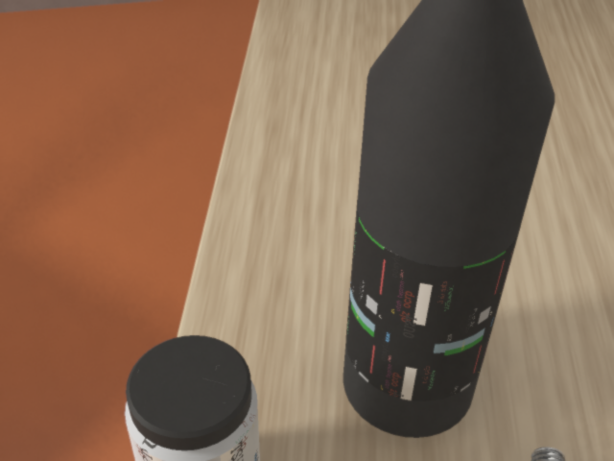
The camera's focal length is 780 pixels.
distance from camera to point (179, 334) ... 55.5 cm
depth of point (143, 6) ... 262.5 cm
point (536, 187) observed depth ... 68.1 cm
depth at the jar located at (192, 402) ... 38.3 cm
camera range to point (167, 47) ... 243.3 cm
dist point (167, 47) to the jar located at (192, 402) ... 218.3 cm
